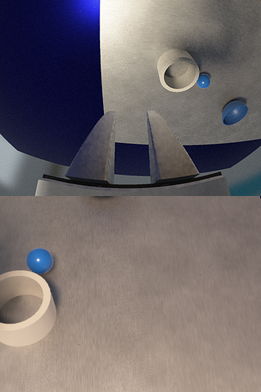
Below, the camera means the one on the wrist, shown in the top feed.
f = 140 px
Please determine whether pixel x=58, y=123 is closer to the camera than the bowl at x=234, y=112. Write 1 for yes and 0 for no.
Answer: 0
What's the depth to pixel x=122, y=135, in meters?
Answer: I'd estimate 0.559 meters.
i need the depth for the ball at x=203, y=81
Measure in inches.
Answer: Roughly 12.2 inches from the viewpoint.
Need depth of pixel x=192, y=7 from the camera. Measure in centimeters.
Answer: It's roughly 22.1 centimeters from the lens.
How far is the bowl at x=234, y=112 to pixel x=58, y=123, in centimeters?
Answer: About 243.3 centimeters.
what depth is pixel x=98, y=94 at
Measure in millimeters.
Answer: 1615 millimeters or so.
